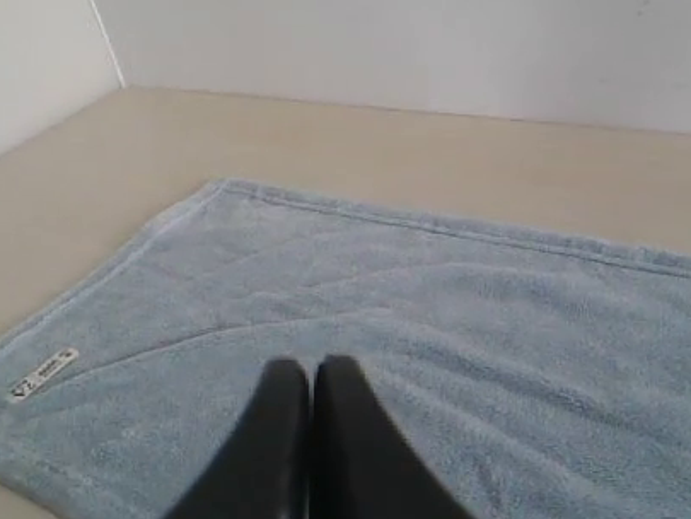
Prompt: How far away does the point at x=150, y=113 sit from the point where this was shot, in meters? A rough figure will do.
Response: 1.07 m, roughly.

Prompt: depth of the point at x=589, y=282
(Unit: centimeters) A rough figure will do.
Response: I'd say 58 cm.

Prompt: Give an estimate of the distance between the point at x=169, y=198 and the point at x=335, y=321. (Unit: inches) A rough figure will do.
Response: Roughly 12 in.

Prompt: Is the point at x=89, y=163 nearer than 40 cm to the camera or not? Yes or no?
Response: no

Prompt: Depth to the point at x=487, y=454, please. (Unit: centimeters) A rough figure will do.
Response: Roughly 47 cm.

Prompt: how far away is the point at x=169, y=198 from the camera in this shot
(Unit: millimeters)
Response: About 841 mm from the camera.

